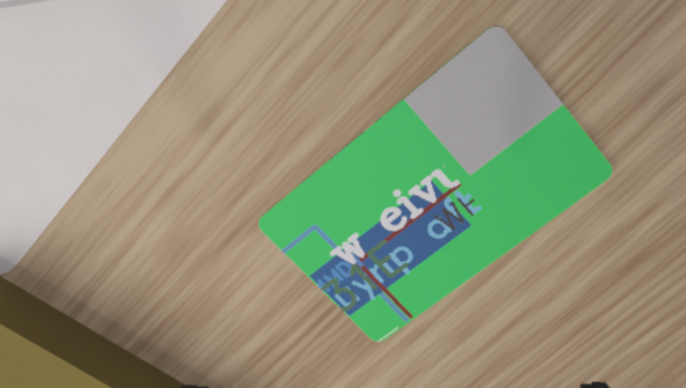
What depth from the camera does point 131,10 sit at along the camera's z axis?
0.188 metres

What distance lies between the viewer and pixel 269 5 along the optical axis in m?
0.187

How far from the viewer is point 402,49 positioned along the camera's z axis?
0.190 m

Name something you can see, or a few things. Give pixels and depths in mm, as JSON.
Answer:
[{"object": "card", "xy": [437, 188], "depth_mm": 203}, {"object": "block", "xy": [42, 378], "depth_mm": 211}]

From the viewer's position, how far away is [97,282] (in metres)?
0.219

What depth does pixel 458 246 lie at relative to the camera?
0.210 meters

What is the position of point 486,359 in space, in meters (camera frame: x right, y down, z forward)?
(0.044, 0.051, 0.225)

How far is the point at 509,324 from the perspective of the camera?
0.220 meters

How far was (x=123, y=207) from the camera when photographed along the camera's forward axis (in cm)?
21.0

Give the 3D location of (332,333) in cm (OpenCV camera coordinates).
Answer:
(-0.3, 4.2, 22.4)

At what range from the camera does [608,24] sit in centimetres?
18.5
